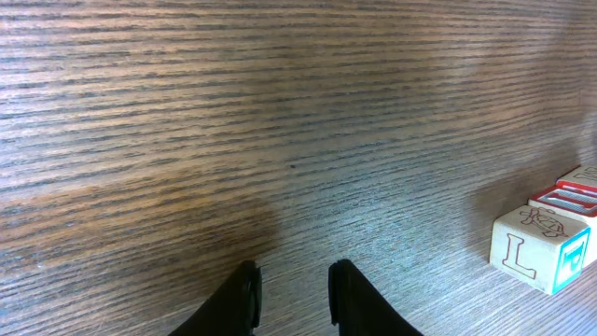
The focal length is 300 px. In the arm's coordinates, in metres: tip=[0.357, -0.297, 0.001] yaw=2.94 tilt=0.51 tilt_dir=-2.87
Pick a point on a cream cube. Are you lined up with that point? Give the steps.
Cream cube: at (539, 239)
Going straight down, the gripper lands at: (280, 257)
Offset right in the image ≈ 0.126 m
Offset up in the image ≈ -0.009 m (as if seen from straight overhead; perspective puts the point's pixel above the landing spot)
Image right, in the arm's axes = (cos(yaw), sin(yaw)) = (cos(2.94), sin(2.94)) = (-0.980, 0.200)
Image up, in the arm's axes = (-sin(yaw), cos(yaw)) = (-0.200, -0.980)
Move = offset right × image right + offset up × image up = 0.126 × (-0.980, 0.200) + (-0.009) × (-0.200, -0.980) = (-0.122, 0.034) m
Goal = tip + move = (0.357, -0.297) + (-0.122, 0.034) = (0.235, -0.263) m
Distance to move = √((-0.122)² + 0.034²) = 0.127 m
Lined up (within 0.02 m)? 0.127 ≥ 0.02, so no
